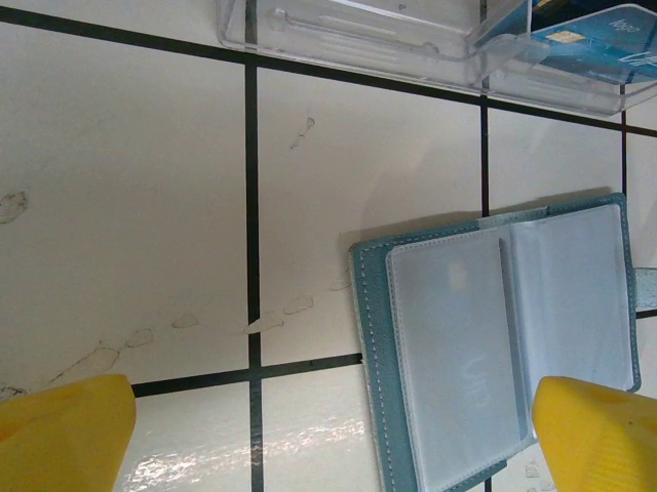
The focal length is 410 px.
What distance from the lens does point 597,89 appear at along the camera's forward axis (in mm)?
200

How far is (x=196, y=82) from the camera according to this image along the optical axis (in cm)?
12.1

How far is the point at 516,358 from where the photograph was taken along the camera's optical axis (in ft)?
0.544

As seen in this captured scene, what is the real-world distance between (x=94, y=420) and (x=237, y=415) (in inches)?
2.06

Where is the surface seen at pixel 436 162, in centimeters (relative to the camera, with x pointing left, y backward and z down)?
(-4.3, -15.9, -3.4)

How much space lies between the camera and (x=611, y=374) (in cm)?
19.3

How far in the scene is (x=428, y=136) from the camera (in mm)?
157

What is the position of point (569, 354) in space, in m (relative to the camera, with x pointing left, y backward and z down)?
(-0.108, -0.179, 0.047)

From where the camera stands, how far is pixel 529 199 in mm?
181

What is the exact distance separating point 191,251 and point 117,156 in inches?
1.30

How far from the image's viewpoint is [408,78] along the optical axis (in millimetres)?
152

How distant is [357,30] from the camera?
0.143 meters

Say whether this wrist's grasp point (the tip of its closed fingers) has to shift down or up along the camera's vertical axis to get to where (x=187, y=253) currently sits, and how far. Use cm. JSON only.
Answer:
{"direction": "up", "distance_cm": 3.3}

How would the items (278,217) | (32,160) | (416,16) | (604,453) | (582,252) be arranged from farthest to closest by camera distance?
(582,252)
(416,16)
(278,217)
(32,160)
(604,453)

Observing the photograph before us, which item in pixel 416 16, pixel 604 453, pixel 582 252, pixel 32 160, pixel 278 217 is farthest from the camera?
pixel 582 252

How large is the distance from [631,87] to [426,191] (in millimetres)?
148

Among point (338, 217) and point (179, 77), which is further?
point (338, 217)

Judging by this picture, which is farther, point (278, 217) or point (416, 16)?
point (416, 16)

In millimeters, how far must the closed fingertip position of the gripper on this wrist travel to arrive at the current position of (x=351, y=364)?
50

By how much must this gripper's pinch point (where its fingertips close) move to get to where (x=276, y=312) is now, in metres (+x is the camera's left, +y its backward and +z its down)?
(0.018, -0.038, -0.014)

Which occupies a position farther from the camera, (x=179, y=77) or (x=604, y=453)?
(x=179, y=77)

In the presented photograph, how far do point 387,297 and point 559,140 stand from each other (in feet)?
0.395

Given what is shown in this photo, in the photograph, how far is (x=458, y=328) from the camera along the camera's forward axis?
0.503ft

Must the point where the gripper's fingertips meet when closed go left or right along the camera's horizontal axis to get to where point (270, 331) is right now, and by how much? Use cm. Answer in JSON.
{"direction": "left", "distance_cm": 1.9}

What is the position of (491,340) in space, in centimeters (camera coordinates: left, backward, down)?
(-6.5, -16.0, 3.7)

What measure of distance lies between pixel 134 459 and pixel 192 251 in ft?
0.200

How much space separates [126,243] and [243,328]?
42mm
